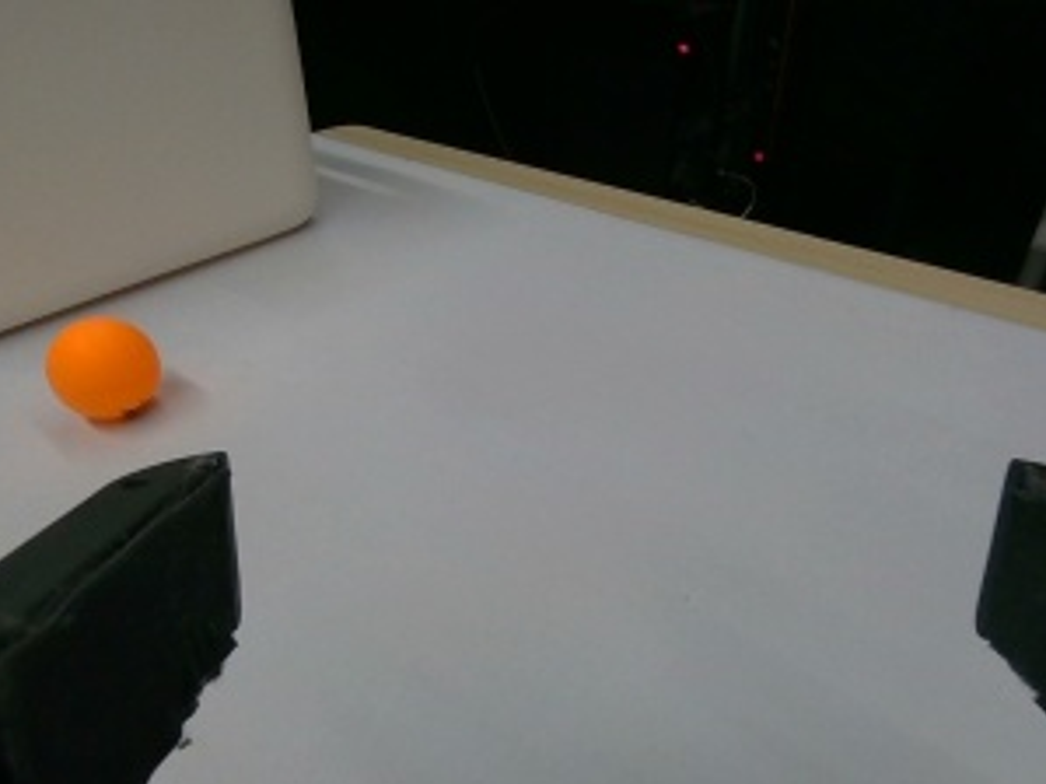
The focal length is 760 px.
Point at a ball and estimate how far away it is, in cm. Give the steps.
Pixel: (103, 369)
Opposite edges: (63, 328), (145, 409)
Apparent size = sqrt((145 - 63)^2 + (409 - 328)^2) = 115 px
Physical size: about 4.2 cm
Distance from the camera = focal length * physical size / apparent size = 760 * 4.2 / 115 = 27.8 cm
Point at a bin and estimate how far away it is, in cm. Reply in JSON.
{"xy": [36, 159], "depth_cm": 34.1}
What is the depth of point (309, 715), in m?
0.193
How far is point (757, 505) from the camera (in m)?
0.249
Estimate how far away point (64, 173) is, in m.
0.352
